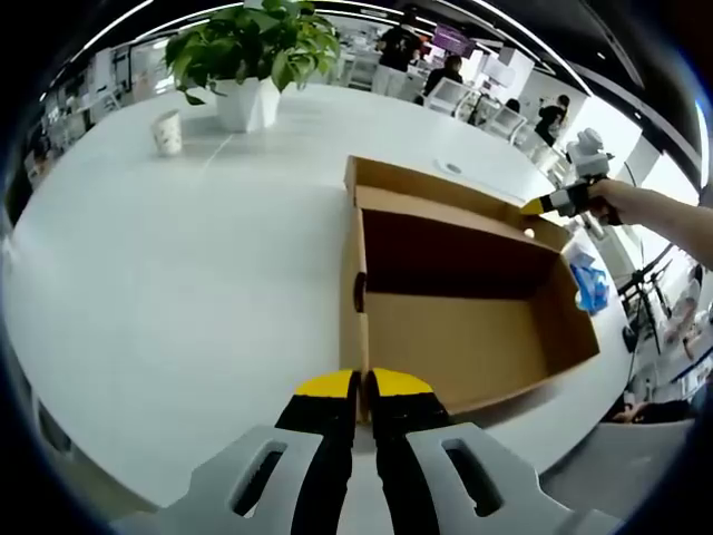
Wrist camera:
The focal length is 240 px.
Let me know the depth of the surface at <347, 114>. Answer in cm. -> ~55.1 centimeters
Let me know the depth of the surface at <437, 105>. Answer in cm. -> ~209.6 centimeters
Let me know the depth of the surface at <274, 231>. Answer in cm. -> ~26.6 centimeters
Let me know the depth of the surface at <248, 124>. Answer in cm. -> ~38.2 centimeters
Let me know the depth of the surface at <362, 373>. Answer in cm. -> ~10.9 centimeters
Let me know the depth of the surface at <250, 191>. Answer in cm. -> ~29.5 centimeters
